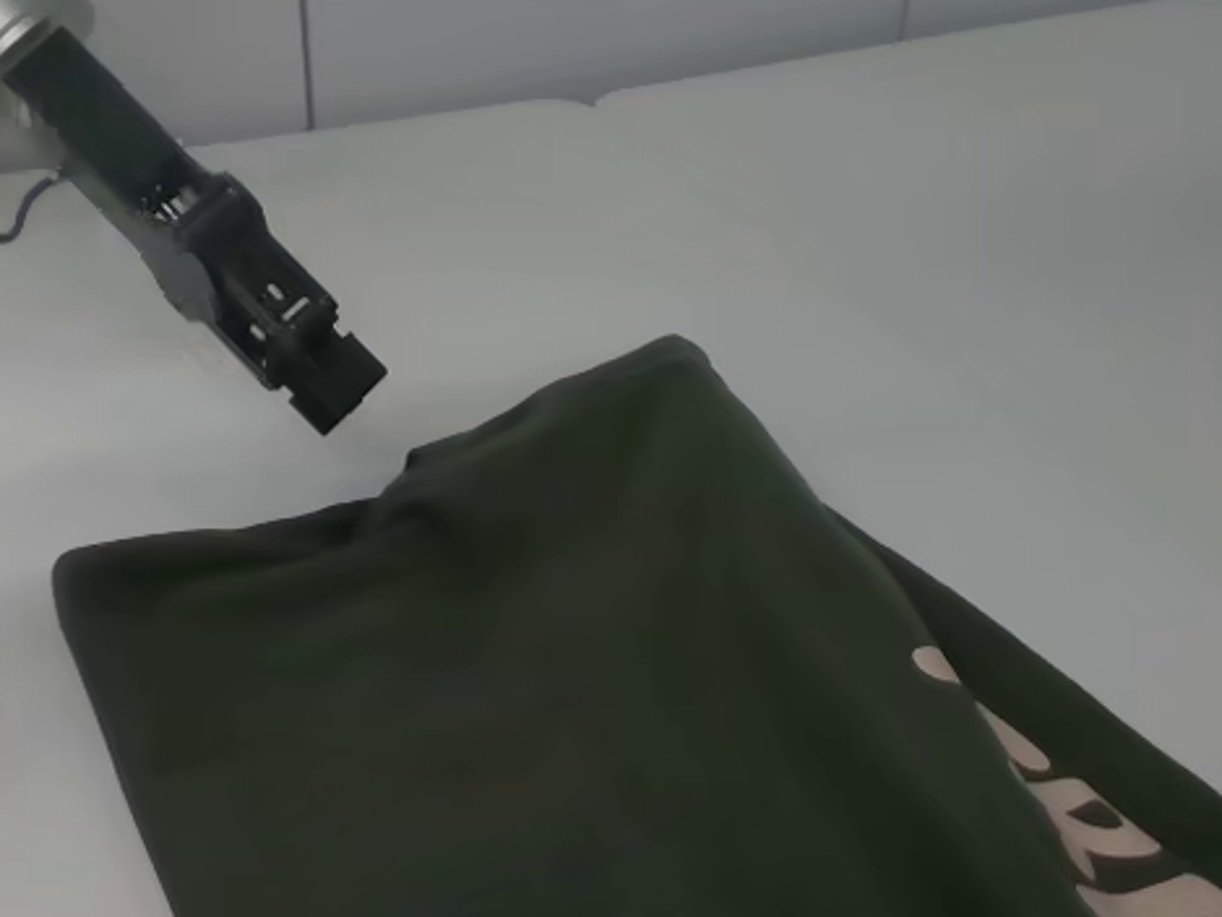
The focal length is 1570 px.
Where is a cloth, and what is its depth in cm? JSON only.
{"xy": [574, 738], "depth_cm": 45.5}
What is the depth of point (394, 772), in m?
0.444
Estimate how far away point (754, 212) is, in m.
0.775
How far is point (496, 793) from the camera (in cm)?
43.7
